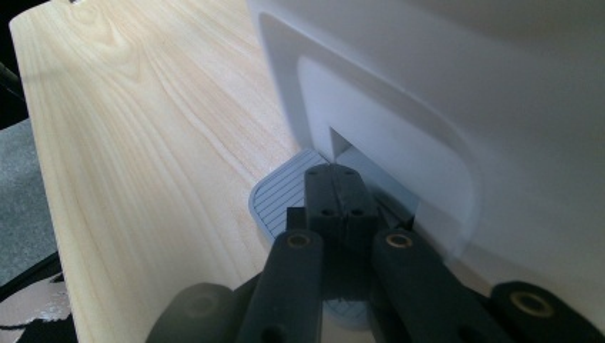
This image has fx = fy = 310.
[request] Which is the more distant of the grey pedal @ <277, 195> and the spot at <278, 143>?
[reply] spot at <278, 143>
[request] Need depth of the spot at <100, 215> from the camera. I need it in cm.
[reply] 14.8
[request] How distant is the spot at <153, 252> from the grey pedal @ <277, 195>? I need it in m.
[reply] 0.061
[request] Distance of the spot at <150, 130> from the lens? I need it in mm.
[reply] 180
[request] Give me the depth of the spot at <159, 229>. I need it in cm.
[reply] 13.8
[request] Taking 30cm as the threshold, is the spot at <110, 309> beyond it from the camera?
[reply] nope
